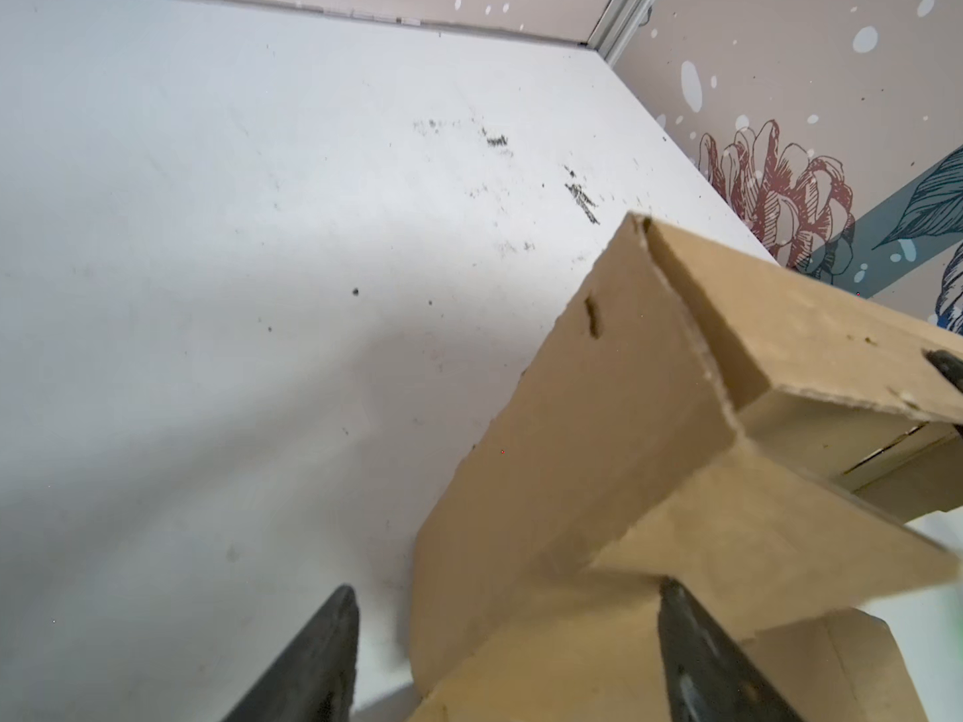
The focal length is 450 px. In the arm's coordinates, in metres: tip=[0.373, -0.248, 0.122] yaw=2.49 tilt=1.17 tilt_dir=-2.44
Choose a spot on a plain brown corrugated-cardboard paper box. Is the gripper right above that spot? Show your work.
Plain brown corrugated-cardboard paper box: pixel (597, 407)
Spot straight below the gripper: (374, 657)
Error right in the image ≈ 0.010 m
Error up in the image ≈ 0.034 m
Image right, in the arm's axes = (cos(yaw), sin(yaw)) = (cos(2.49), sin(2.49)) = (-0.795, 0.606)
Image up, in the arm's axes = (-sin(yaw), cos(yaw)) = (-0.606, -0.795)
Move = error right × image right + error up × image up = 0.010 × (-0.795, 0.606) + 0.034 × (-0.606, -0.795) = (-0.029, -0.021) m
New position = tip + move = (0.373, -0.248) + (-0.029, -0.021) = (0.344, -0.269) m
Distance to move = √((-0.029)² + (-0.021)²) = 0.036 m
Lined up (within 0.02 m)? 0.036 ≥ 0.02, so no
